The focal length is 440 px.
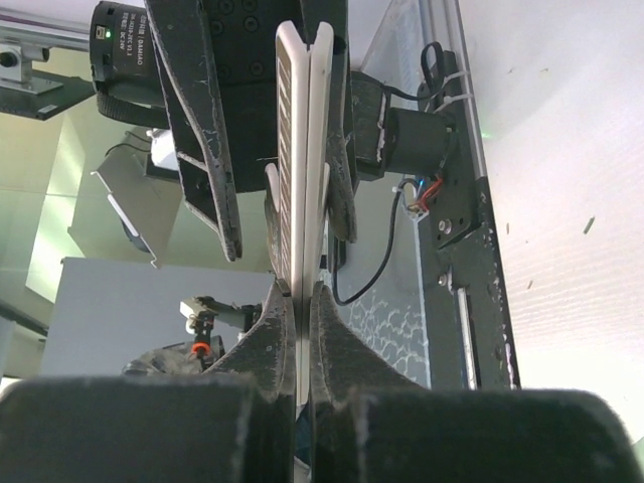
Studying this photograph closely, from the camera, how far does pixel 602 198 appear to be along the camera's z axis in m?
0.26

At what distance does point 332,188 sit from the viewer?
14.7 centimetres

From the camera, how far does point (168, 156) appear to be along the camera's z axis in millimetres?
490

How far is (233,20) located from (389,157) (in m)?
0.25

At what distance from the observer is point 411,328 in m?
0.49

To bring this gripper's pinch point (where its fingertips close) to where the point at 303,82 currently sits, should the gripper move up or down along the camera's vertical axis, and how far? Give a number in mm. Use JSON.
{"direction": "up", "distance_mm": 53}

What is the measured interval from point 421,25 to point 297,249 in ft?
1.67

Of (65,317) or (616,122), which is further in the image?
(65,317)

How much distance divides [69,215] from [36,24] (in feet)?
5.26

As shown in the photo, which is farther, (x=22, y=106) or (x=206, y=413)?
(x=22, y=106)

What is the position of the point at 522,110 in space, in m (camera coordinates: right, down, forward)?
(0.157, -0.103, 0.342)

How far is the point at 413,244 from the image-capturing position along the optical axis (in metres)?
0.50

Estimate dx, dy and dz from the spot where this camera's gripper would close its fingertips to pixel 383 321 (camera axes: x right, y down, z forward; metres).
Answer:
(0.085, 0.087, 0.415)

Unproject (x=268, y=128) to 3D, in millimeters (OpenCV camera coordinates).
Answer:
(-25, -52, 200)

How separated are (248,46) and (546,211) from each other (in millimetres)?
235

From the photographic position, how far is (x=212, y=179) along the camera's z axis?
0.487 ft

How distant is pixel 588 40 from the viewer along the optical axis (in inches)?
11.22

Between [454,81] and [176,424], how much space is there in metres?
0.46

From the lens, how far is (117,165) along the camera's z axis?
2.384 feet

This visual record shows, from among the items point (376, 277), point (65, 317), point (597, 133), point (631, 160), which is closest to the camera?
point (631, 160)

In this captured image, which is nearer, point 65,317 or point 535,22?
point 535,22

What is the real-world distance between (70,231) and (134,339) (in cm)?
66.1

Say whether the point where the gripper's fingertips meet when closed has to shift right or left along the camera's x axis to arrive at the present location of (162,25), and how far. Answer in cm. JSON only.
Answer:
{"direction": "left", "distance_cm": 5.4}

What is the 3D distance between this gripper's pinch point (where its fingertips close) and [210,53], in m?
0.10

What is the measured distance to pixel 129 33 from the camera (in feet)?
0.83

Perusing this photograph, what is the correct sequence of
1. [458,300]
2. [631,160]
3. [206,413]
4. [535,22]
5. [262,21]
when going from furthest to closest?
[458,300] > [535,22] > [631,160] > [262,21] > [206,413]

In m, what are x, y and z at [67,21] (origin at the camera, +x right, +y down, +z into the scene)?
(-0.398, -0.344, 0.661)
